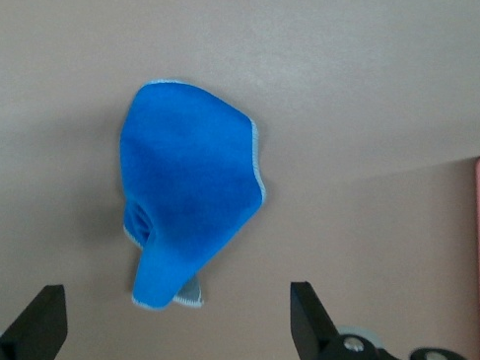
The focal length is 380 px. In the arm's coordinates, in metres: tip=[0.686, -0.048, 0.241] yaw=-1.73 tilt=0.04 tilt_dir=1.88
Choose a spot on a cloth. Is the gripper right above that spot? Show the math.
Cloth: at (193, 184)
Where the gripper would land: (199, 180)
Error right in the image ~ -0.006 m
Error up in the image ~ -0.003 m
Image right, in the arm's axes = (cos(yaw), sin(yaw)) = (cos(-1.73), sin(-1.73)) = (-0.159, -0.987)
Image up, in the arm's axes = (-sin(yaw), cos(yaw)) = (0.987, -0.159)
Move = error right * image right + error up * image up = -0.006 * (-0.159, -0.987) + (-0.003) * (0.987, -0.159) = (-0.002, 0.006) m
New position = tip + move = (0.686, -0.048) + (-0.002, 0.006) = (0.684, -0.042) m
Length of the move = sqrt((-0.002)**2 + 0.006**2) = 0.006 m
Lined up (within 0.02 m)? 0.006 < 0.02, so yes
